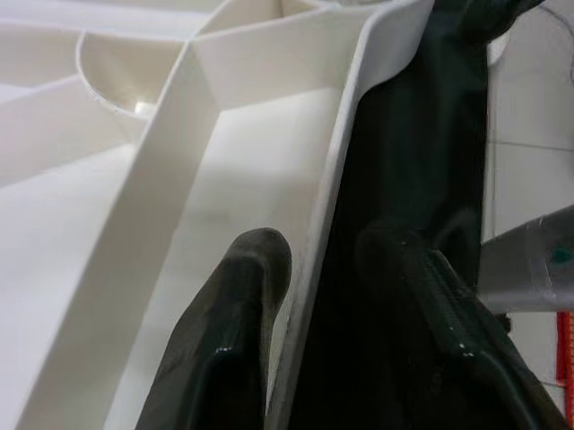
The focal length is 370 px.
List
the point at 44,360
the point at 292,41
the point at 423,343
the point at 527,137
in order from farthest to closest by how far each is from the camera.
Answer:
the point at 527,137 > the point at 292,41 > the point at 44,360 > the point at 423,343

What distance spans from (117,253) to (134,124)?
0.055 metres

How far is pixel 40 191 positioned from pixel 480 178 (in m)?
0.176

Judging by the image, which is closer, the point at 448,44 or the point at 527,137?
the point at 448,44

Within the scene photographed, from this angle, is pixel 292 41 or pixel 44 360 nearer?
pixel 44 360

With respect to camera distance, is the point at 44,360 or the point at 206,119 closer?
the point at 44,360

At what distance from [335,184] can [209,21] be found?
0.089 metres

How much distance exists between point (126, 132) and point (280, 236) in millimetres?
89

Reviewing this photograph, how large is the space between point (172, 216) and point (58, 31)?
0.280 ft

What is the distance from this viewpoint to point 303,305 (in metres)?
0.085

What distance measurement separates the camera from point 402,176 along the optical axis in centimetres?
13.4

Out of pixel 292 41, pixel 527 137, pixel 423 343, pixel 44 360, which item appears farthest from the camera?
pixel 527 137

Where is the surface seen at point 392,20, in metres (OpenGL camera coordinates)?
(0.034, 0.067, -0.124)

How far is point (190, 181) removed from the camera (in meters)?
0.147

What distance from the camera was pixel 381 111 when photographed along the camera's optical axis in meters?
0.146

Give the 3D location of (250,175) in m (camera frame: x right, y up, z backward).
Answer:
(-0.016, 0.016, -0.146)

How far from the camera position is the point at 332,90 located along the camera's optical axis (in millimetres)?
151

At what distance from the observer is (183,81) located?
133mm

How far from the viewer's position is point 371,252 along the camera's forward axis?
8.7 cm

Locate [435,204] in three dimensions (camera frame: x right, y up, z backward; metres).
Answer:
(0.050, 0.004, -0.128)

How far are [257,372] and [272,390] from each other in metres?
0.022

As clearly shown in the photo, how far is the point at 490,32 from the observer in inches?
6.04

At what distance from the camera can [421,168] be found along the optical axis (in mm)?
134
